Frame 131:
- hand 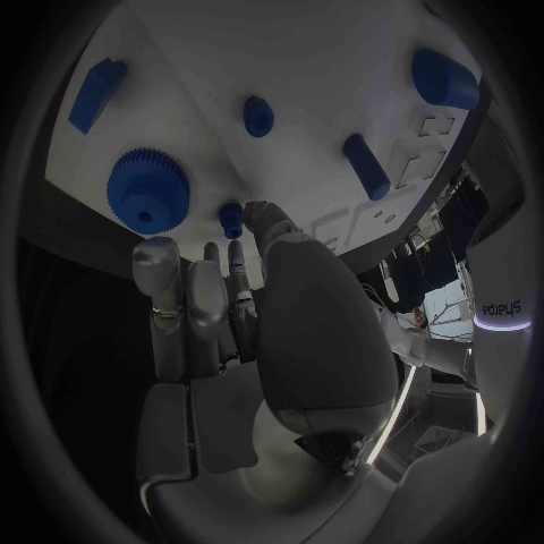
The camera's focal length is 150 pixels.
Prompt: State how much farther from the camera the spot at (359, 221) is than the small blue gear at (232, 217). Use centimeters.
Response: 7.5

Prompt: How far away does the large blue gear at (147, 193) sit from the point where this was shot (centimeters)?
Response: 6.8

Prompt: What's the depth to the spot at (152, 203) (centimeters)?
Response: 7.3

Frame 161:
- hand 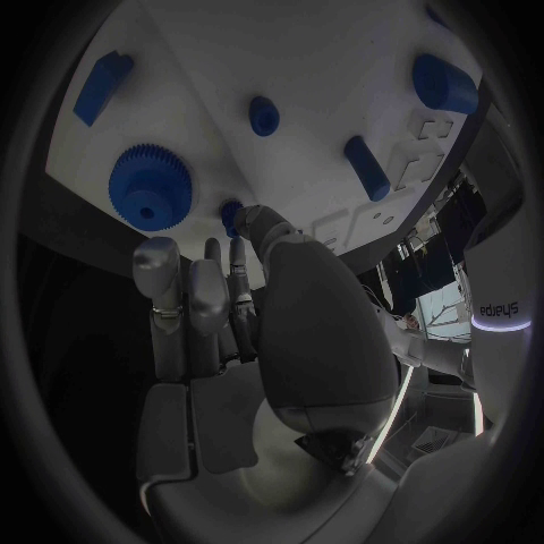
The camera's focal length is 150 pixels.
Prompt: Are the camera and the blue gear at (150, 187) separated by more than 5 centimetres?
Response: Yes.

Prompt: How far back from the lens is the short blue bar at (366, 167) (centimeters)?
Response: 7.5

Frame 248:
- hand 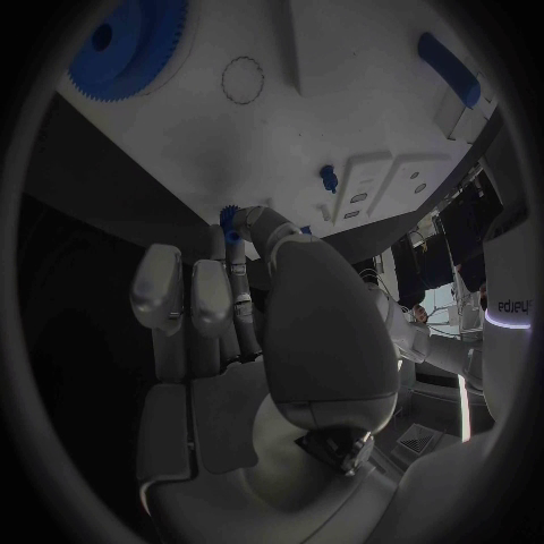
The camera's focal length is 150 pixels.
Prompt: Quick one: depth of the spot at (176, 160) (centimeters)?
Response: 8.8

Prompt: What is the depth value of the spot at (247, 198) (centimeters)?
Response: 14.8

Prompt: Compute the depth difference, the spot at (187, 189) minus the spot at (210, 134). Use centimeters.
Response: 3.6

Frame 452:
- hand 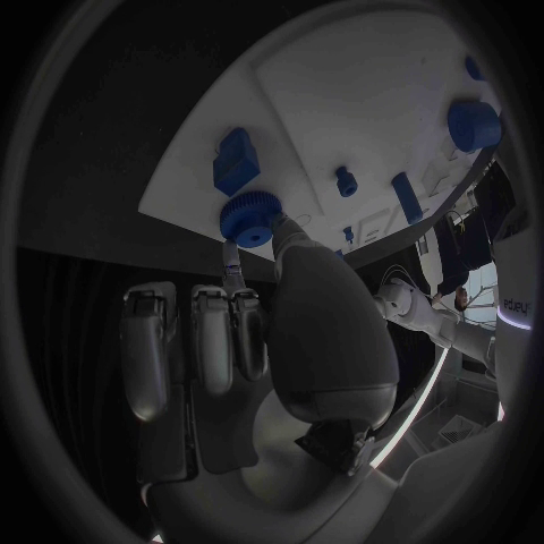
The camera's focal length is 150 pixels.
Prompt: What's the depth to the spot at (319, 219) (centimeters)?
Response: 17.6

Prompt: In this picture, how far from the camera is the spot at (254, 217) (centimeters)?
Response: 11.7

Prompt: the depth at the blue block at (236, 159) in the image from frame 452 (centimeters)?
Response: 6.1

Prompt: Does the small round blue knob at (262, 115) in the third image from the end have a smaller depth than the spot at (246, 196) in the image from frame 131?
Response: Yes.

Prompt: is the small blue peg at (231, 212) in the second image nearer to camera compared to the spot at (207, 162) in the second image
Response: No.

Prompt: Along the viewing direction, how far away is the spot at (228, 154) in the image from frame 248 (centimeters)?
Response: 9.9

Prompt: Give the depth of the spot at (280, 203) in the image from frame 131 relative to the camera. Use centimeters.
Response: 12.2

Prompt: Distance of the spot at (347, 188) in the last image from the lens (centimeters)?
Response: 8.5

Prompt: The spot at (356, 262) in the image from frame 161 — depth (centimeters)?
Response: 44.6

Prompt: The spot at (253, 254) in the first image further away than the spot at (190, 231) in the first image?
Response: Yes.

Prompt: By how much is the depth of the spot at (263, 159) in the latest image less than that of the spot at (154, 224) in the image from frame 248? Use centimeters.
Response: 5.4

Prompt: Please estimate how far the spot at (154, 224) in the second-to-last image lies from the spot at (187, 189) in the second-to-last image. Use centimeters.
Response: 6.6

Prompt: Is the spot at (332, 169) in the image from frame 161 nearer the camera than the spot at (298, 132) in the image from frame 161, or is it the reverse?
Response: spot at (298, 132) in the image from frame 161

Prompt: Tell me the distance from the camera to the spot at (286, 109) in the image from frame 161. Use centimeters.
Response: 6.0

